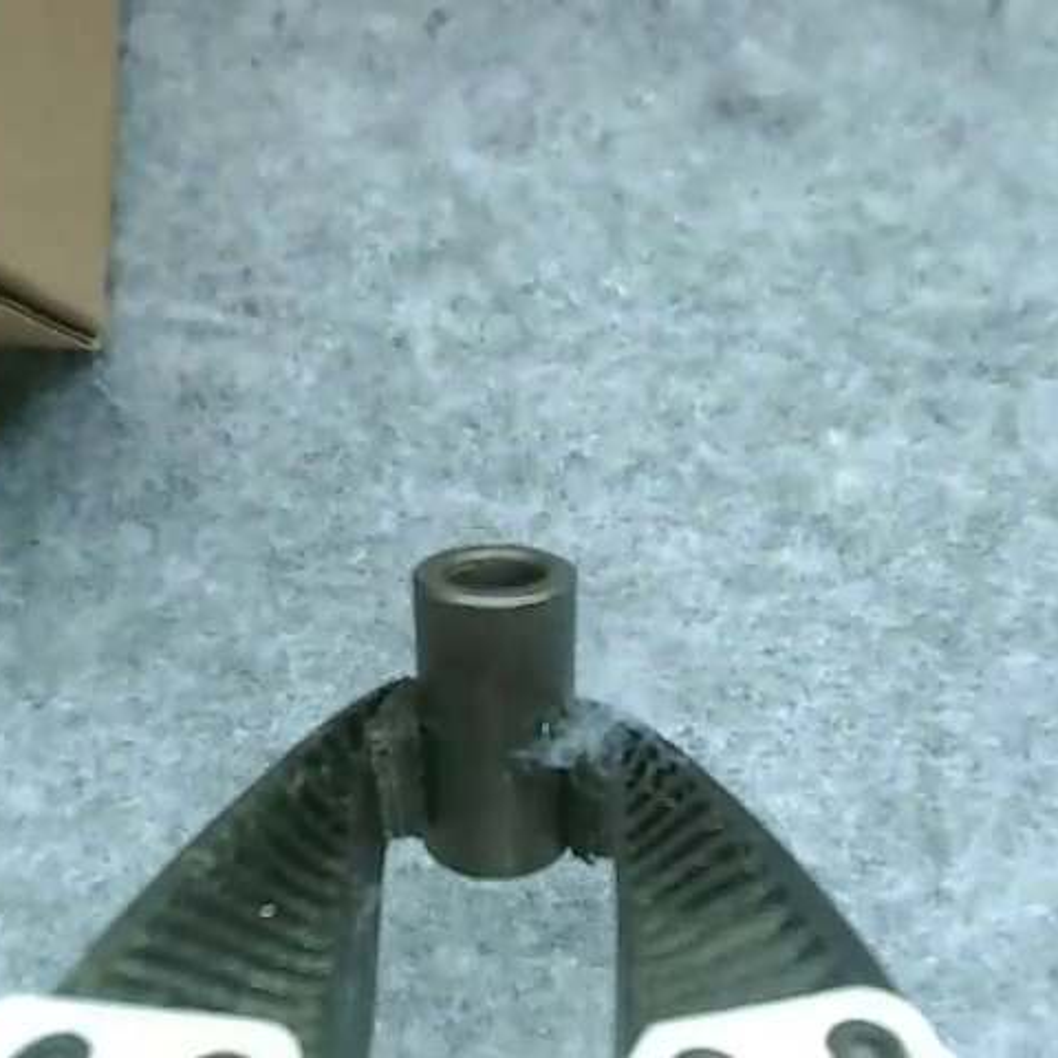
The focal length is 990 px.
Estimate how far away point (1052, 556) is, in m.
0.156
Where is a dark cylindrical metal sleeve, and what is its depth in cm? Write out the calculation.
Pixel: (497, 607)
Edge pixels: (494, 547), (494, 876)
Size in pixels = 876 - 547 = 329 px
Real size ≈ 3.7 cm
Depth = focal length · real size / size in pixels = 990 · 3.7 / 329 = 11.1 cm
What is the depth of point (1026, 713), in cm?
15.5
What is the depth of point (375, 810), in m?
0.106
